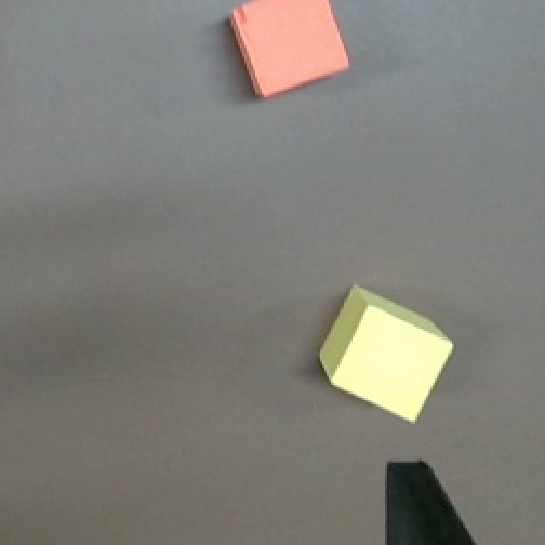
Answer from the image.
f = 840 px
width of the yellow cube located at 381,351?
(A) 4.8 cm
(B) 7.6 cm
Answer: (B)
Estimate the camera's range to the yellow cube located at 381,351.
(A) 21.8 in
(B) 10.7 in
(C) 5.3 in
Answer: (A)
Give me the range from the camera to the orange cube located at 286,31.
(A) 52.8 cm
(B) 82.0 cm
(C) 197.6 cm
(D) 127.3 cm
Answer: (A)
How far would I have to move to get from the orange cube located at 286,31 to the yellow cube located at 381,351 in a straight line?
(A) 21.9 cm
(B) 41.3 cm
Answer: (A)
